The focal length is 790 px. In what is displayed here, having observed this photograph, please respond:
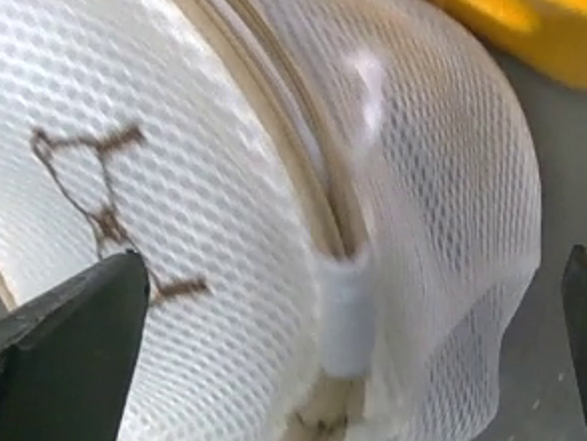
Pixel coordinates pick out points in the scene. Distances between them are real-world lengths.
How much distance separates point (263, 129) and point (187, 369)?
0.243ft

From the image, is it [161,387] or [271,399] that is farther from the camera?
[161,387]

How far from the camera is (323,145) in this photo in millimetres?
160

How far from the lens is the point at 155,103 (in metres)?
0.171

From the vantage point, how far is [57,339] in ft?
0.368

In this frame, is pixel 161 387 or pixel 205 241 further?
pixel 161 387

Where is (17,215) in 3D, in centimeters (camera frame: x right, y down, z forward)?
(-7.8, -0.2, 23.1)

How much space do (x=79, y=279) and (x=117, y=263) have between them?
1.0cm

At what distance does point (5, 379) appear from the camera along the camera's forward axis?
9.8 centimetres

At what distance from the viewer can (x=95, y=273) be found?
0.442ft

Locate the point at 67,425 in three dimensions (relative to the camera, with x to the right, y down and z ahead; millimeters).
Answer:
(-32, 29, 117)

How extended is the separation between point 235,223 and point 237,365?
0.124ft

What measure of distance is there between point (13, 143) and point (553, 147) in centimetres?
20.1

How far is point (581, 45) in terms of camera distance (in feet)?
0.759

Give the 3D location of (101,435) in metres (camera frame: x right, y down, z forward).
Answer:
(-0.030, 0.034, 0.131)

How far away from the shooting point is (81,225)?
0.693 ft

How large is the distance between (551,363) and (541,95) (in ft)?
0.349

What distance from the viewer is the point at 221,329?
0.612 feet

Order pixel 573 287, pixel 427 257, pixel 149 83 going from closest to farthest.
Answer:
pixel 573 287 < pixel 149 83 < pixel 427 257

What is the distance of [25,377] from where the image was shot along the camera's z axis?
0.337 feet

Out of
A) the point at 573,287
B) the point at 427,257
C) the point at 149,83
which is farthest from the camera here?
the point at 427,257

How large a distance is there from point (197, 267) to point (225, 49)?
54 mm
